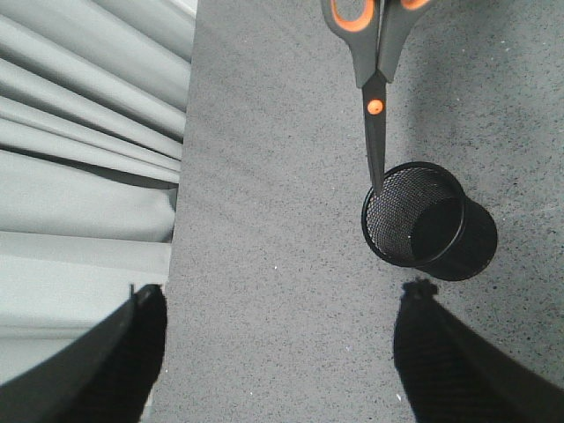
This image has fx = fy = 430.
From the hand's current position, the scissors located at 374,87 is to the right.
For the arm to point straight at the scissors located at 374,87, its up/down shift in the gripper's own frame is 3.8 centimeters up.
Depth-wise, along the approach, the scissors located at 374,87 lies in front of the fingers by 18.6 centimeters.
